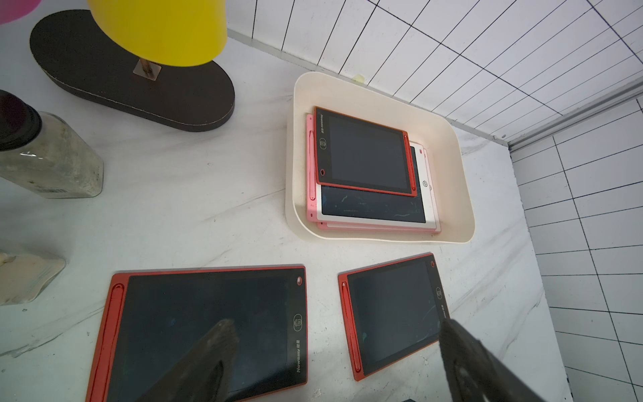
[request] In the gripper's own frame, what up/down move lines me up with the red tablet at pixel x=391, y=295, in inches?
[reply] 8.9 inches down
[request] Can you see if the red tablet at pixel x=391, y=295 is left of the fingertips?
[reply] nope
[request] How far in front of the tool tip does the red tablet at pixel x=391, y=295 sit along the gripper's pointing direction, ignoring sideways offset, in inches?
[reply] about 8.7 inches
